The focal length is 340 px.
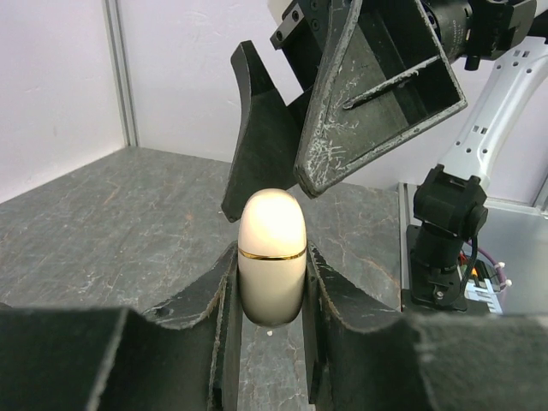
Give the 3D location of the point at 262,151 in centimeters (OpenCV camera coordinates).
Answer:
(-1.0, -3.4, 21.0)

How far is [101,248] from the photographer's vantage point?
1.669ft

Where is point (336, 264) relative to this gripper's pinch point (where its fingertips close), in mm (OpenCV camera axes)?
(90, 68, 363)

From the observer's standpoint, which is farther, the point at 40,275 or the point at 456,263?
the point at 456,263

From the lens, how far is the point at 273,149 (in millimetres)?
214

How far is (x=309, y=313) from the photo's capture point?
10.3 centimetres

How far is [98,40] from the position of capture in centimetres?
77.4

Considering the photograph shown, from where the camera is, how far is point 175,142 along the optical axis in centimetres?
90.5

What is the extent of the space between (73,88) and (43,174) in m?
0.201

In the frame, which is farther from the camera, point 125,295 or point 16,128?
point 16,128

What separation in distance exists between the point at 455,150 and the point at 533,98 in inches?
13.66

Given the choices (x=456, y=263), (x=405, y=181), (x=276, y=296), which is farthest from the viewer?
(x=405, y=181)

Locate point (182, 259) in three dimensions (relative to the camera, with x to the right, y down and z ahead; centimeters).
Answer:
(-14.3, 7.8, 49.8)

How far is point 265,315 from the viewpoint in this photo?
0.109m

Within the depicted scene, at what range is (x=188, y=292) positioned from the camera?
0.091 m

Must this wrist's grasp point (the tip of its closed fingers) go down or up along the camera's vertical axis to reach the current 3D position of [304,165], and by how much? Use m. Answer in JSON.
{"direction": "up", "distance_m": 0.033}

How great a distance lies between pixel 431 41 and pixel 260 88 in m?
0.111

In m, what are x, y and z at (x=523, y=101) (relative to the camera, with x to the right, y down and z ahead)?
(0.306, -0.132, 0.416)

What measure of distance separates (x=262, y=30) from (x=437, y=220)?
1.774 ft

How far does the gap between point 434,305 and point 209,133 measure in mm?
655

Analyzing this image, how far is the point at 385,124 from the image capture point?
0.138 m

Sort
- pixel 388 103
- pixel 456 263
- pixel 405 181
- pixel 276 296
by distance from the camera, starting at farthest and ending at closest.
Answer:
pixel 405 181 → pixel 456 263 → pixel 388 103 → pixel 276 296

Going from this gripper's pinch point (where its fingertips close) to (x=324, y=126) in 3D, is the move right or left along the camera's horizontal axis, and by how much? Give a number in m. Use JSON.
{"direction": "right", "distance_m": 0.019}

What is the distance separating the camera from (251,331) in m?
0.391

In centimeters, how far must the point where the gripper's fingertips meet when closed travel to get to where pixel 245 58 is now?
13.5

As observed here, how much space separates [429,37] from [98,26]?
2.836 ft

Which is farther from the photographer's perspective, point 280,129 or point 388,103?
point 280,129
